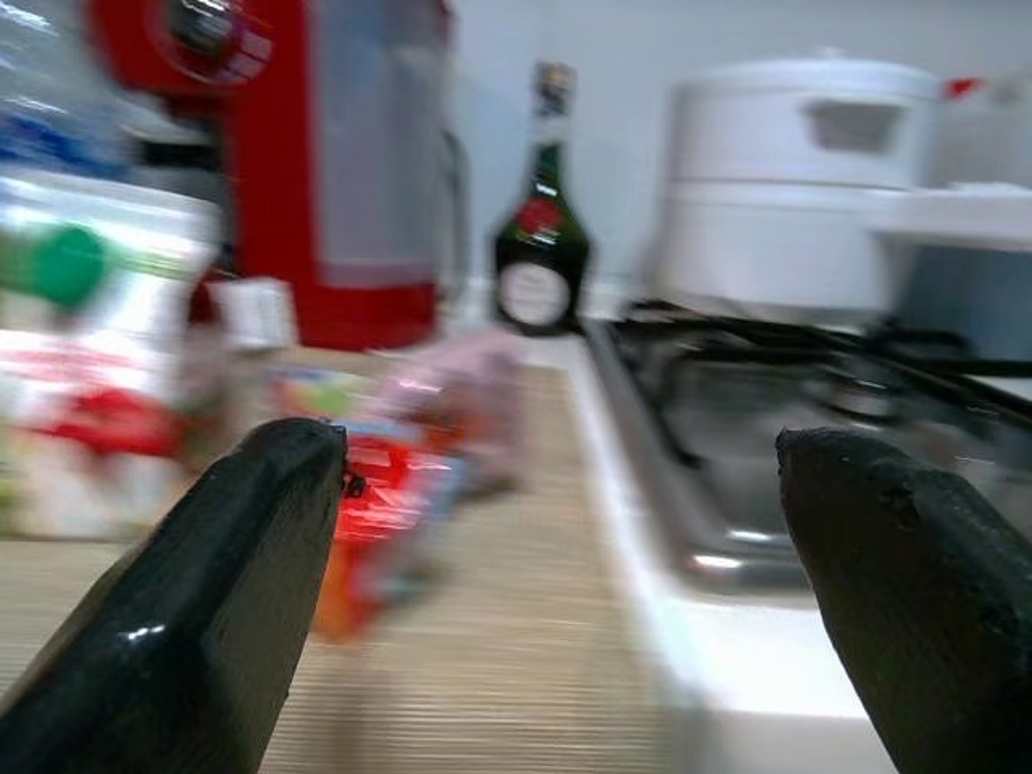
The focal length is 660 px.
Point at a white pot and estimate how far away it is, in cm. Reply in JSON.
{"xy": [823, 120], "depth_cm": 42.4}
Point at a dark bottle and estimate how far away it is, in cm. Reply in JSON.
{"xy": [542, 245], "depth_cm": 57.3}
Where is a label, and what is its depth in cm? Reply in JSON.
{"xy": [532, 291], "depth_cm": 58.2}
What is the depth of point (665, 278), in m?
0.523
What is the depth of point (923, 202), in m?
0.419
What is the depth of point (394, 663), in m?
0.169
